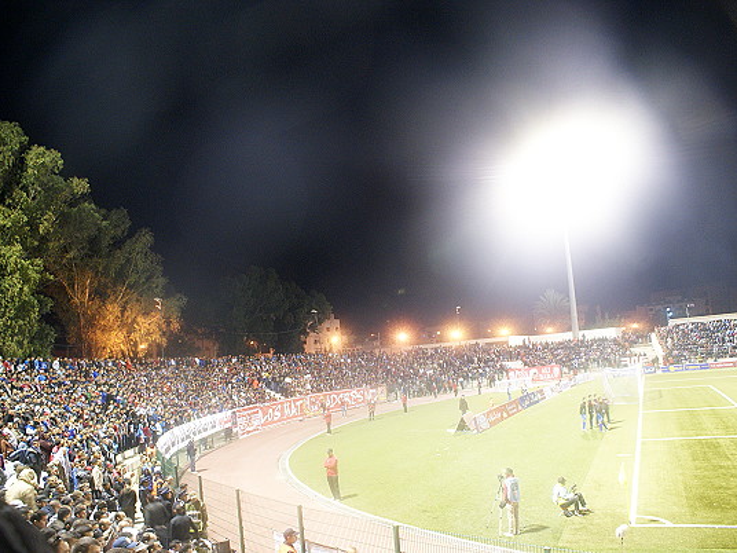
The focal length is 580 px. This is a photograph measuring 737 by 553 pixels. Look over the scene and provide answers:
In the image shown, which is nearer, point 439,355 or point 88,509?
point 88,509

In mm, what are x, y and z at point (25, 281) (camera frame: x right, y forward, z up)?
(-19441, 32905, -279)

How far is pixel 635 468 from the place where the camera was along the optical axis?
67.5 feet

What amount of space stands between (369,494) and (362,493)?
0.40 meters

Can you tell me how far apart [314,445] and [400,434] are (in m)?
5.10

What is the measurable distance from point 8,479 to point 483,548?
10763mm

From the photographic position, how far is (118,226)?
1998 inches

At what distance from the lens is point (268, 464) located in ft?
89.9

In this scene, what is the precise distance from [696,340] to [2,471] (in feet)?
220

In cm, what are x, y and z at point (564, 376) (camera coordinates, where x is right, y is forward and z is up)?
(2048, 6072, -1044)

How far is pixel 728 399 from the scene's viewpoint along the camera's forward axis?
112 feet

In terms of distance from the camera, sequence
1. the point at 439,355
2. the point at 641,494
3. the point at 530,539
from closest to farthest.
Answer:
the point at 530,539 < the point at 641,494 < the point at 439,355

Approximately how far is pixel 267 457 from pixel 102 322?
26019 mm

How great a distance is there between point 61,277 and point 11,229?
1223 centimetres

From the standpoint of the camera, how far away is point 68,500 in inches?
429

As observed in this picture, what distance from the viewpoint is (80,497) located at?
1137 centimetres

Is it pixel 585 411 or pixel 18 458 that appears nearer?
pixel 18 458

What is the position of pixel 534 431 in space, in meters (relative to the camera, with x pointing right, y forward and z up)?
(8.63, 30.25, -8.06)

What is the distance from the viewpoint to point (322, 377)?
2128 inches

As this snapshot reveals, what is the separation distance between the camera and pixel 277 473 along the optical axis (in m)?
25.2

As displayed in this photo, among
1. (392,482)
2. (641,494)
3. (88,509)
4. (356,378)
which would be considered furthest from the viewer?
(356,378)

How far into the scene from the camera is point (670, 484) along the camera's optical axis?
1825 centimetres
